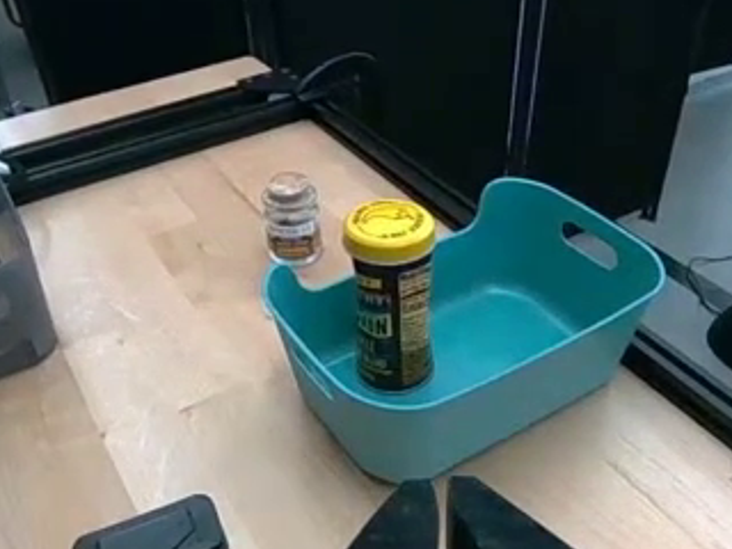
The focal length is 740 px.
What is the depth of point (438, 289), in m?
0.497
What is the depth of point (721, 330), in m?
1.693
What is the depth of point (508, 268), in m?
0.507
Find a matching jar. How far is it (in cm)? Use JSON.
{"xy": [390, 296], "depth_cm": 39.9}
